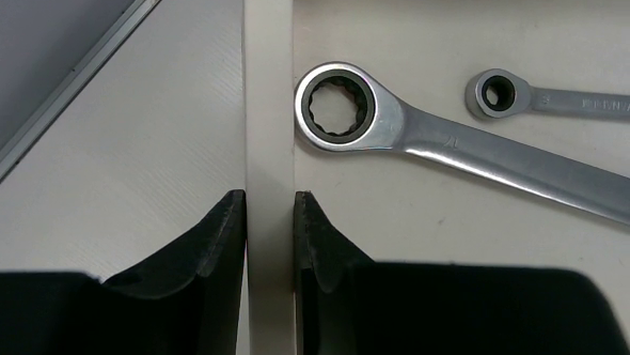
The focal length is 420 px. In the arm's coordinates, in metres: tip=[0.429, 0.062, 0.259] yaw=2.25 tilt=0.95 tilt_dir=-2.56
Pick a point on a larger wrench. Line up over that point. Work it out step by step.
Larger wrench: at (391, 125)
Where the gripper would land: (268, 200)
Gap right in the picture ≈ 0.040 m
Gap up in the picture ≈ 0.026 m
Picture right, in the arm's axes = (cos(yaw), sin(yaw)) = (cos(2.25), sin(2.25)) = (-0.628, 0.778)
Picture up, in the arm's axes = (-sin(yaw), cos(yaw)) = (-0.778, -0.628)
Move = gap right · picture right + gap up · picture up = 0.040 · (-0.628, 0.778) + 0.026 · (-0.778, -0.628) = (-0.045, 0.015) m
Target = tip + move = (0.429, 0.062) + (-0.045, 0.015) = (0.384, 0.077) m
Distance to move = √((-0.045)² + 0.015²) = 0.047 m
Lined up before the move (within 0.02 m)? 0.047 ≥ 0.02, so no
